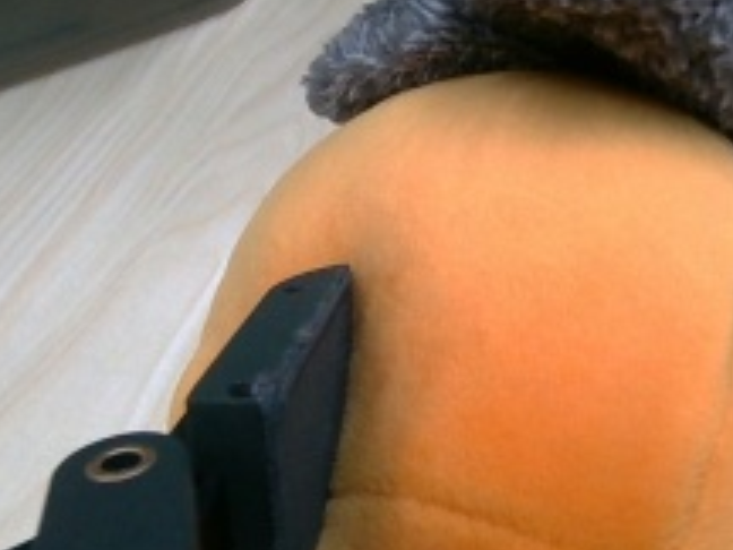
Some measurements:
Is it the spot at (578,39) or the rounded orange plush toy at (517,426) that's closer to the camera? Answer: the rounded orange plush toy at (517,426)
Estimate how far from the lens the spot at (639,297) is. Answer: 8.2 cm
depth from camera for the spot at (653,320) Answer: 8.1 cm
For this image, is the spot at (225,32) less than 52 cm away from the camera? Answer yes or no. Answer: yes
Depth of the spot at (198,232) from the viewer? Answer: 25.2 cm
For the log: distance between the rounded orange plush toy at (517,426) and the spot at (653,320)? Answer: 2.0 cm
